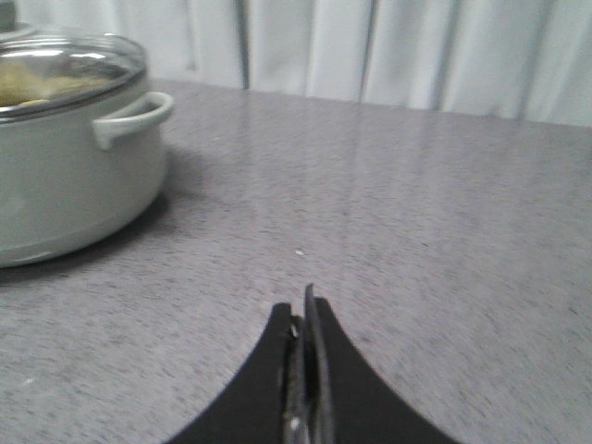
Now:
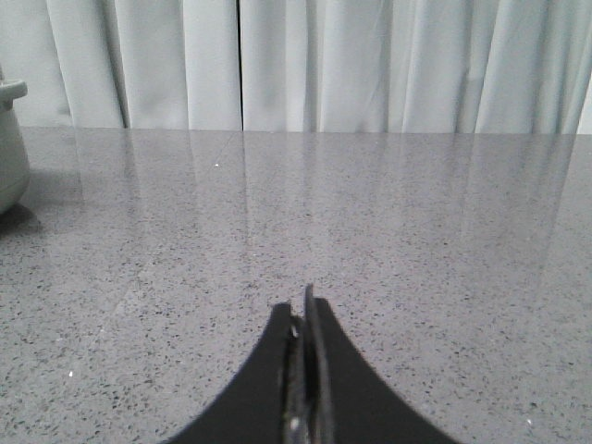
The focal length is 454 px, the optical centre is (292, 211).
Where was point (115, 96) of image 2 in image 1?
[240, 56]
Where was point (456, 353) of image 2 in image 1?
out of view
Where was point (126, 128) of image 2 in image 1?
[247, 89]
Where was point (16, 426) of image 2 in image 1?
out of view
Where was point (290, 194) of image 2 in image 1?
[408, 211]
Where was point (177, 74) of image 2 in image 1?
[302, 37]
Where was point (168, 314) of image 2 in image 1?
hidden
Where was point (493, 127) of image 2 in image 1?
out of view
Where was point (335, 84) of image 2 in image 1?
[473, 62]
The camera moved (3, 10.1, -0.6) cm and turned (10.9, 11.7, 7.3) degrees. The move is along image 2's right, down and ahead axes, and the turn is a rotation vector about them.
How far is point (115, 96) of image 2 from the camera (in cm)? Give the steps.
Match in image 1: (240, 56)
Lens distortion: small
Corrected for the turn = (240, 56) rotated by (-10.9, -11.7, -7.3) degrees = (133, 156)
Shift in y = 156 − 96 = 60 px
Pixels from centre = 156 − 211 = -55 px
Depth = (focal length × move down − pixels from centre × move ahead) / shift = (454 × 10.1 − (-55) × (-0.6)) / 60 = (4585.4 − 33) / 60 = 4552.4 / 60 = 75.9 cm
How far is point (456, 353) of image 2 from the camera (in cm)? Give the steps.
Match in image 1: out of view, so can't triangulate
Depth ≈ 25.5 cm
